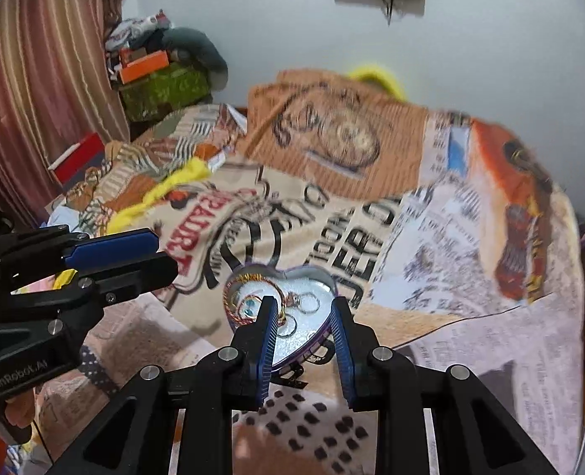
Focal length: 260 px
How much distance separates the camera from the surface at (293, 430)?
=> 13.7 cm
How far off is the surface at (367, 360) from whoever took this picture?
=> 7.5 cm
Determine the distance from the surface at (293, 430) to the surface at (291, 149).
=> 42.5 cm
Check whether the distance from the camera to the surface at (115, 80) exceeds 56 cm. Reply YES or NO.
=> YES
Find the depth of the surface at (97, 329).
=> 21.7 cm
